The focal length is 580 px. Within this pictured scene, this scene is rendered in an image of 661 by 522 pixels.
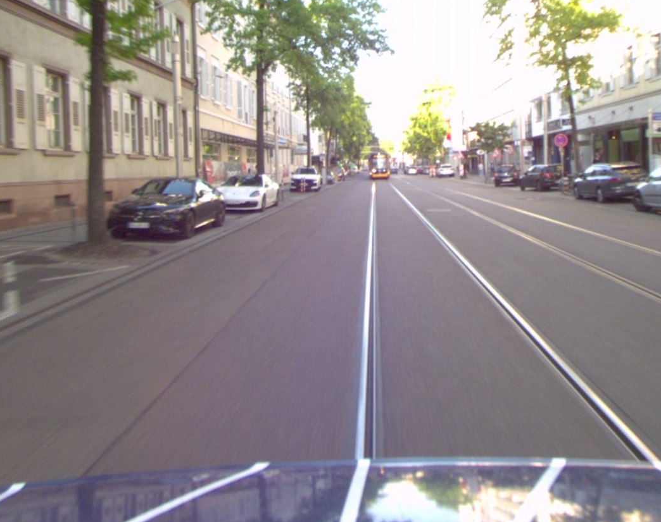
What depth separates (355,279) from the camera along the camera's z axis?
28.6ft

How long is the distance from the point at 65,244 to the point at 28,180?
12.5ft

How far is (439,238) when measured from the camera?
42.0 ft

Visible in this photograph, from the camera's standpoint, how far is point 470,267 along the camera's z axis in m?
9.32

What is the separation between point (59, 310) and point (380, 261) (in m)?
4.99

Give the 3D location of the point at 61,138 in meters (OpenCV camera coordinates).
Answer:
(-8.24, -3.90, 18.02)

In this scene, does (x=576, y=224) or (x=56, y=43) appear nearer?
(x=576, y=224)

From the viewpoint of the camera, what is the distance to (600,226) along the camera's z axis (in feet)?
45.5

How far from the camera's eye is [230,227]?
56.8 ft

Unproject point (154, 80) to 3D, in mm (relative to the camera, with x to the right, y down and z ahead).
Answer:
(-7532, -7926, 24658)

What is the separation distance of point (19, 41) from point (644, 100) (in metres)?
26.6

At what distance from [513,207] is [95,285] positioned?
15.0 meters

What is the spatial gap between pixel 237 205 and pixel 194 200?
6.69 m

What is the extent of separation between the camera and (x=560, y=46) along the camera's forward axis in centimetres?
2279

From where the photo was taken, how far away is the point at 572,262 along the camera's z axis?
9.28 meters

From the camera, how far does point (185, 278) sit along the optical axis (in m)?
9.54

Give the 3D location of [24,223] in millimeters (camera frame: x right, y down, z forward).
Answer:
(-8048, -1121, 15895)

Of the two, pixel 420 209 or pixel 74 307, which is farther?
pixel 420 209

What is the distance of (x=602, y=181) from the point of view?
66.4 ft

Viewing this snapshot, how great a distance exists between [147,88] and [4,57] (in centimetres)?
934

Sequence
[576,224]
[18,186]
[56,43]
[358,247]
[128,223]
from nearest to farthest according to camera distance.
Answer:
[358,247] → [128,223] → [576,224] → [18,186] → [56,43]

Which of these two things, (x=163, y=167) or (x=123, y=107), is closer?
(x=123, y=107)

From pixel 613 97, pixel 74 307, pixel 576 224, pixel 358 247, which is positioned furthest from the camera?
pixel 613 97
